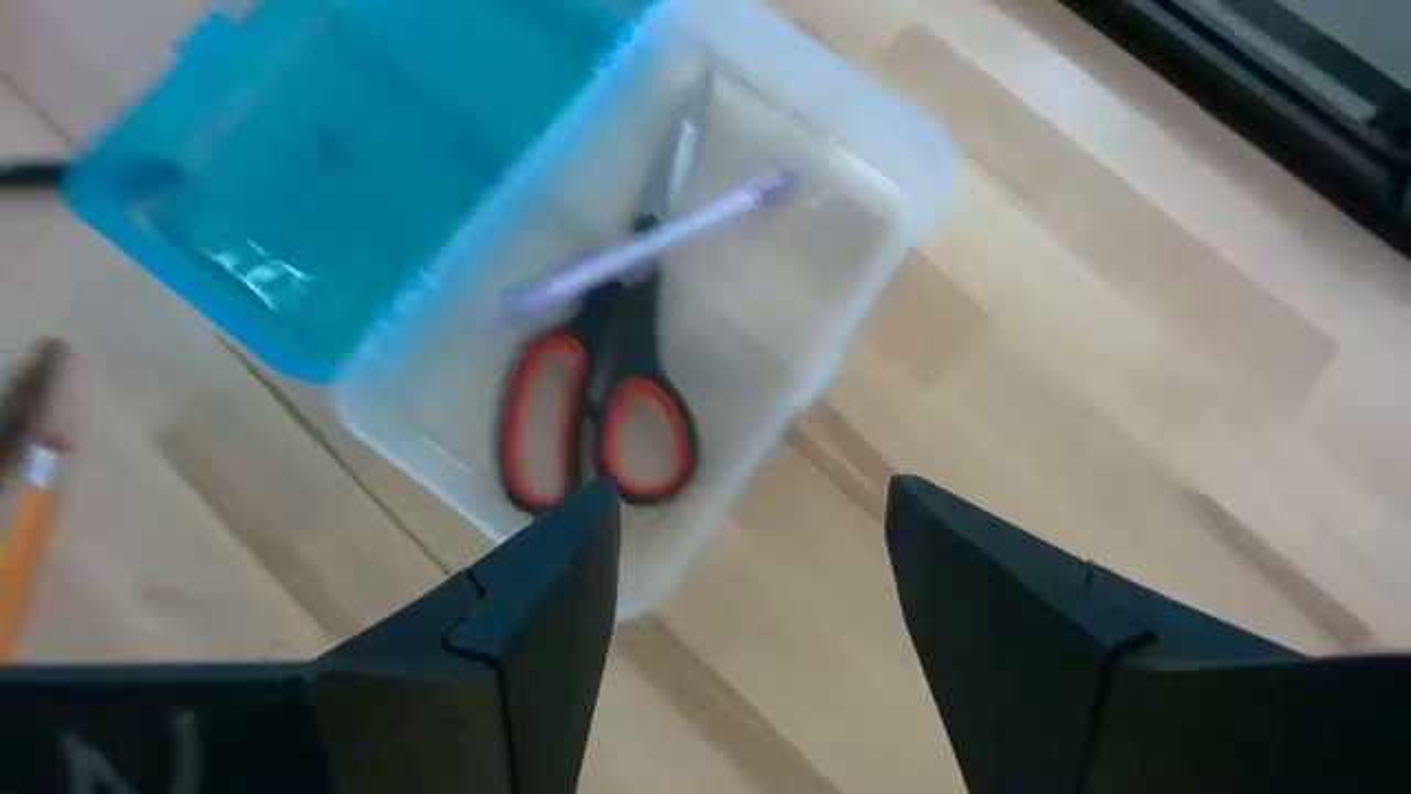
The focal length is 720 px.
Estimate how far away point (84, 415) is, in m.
0.271
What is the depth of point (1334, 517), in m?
0.274
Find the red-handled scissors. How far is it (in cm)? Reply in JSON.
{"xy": [609, 389], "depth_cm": 26.6}
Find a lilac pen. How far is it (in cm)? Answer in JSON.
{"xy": [614, 265], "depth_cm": 27.0}
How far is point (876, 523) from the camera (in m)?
0.270
